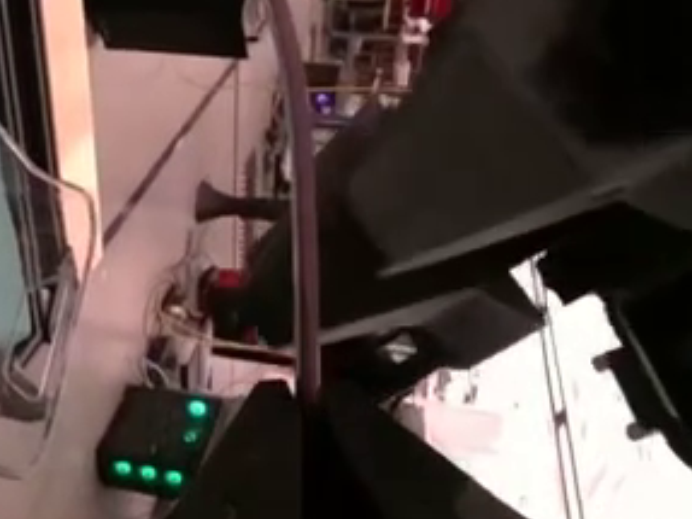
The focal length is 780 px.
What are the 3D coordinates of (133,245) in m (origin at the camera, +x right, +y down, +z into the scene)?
(-0.988, -0.068, 3.538)

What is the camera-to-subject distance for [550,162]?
0.130 metres

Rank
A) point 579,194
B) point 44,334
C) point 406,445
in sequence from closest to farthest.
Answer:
1. point 406,445
2. point 579,194
3. point 44,334

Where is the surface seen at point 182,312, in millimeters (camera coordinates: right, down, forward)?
(-961, 310, 4468)

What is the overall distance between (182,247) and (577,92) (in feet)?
14.336

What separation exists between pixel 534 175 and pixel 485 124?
0.011 metres

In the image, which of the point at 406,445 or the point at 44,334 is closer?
the point at 406,445

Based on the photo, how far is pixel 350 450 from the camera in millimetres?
81

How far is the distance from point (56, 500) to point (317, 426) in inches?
128.94

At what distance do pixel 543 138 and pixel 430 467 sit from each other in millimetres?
69

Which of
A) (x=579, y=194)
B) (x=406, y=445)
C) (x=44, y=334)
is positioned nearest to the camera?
(x=406, y=445)

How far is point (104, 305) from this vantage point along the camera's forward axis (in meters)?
3.274

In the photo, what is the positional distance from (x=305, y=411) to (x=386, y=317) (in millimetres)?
60

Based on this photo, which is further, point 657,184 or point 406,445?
point 657,184

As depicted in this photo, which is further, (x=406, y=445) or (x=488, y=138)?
(x=488, y=138)

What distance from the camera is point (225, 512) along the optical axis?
0.216ft

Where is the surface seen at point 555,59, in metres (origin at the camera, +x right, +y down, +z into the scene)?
(0.033, -0.033, 0.137)

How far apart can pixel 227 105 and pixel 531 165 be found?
4945 mm

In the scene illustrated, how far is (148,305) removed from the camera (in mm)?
3895

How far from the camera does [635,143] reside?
133 mm

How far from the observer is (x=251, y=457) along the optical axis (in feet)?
0.254

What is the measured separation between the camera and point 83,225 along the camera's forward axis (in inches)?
27.55

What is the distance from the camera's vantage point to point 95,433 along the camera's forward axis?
3.365 m
